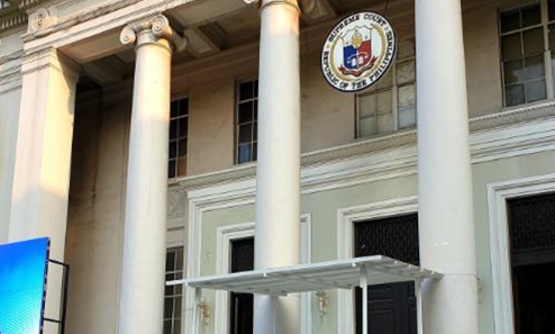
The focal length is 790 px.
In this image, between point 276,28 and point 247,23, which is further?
point 247,23

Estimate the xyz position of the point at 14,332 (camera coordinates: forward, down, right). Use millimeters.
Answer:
(12168, 2594, -4140)

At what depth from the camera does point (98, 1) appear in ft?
53.0

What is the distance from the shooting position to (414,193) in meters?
14.8

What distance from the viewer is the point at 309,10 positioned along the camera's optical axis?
14263mm

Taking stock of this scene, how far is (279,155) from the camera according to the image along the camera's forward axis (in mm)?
12698

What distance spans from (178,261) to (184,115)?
3.54 m

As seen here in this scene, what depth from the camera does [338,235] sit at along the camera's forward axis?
50.6 ft

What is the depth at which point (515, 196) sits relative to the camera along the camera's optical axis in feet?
45.6

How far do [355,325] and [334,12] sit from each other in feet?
21.0

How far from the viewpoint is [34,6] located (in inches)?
671

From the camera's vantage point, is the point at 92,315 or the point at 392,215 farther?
the point at 92,315

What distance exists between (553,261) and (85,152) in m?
11.7

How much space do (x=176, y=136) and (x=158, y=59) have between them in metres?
3.99

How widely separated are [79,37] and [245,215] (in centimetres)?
506

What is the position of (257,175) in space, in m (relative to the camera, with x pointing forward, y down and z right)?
(12.89, 0.15, -0.32)

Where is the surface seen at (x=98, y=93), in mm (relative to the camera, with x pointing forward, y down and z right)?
(19978, -1859, -4566)

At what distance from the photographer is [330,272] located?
1040cm

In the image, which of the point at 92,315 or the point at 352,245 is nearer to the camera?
the point at 352,245

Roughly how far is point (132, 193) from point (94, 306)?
4999mm

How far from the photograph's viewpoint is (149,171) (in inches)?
569
